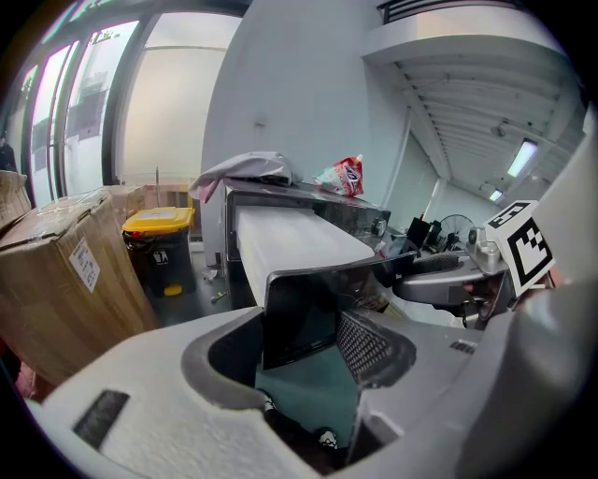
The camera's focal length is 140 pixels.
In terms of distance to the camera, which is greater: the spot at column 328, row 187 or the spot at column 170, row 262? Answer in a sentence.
I'd go with the spot at column 170, row 262.
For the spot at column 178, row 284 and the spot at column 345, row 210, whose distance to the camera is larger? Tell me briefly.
The spot at column 178, row 284.
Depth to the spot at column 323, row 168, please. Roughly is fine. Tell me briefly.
125 cm.
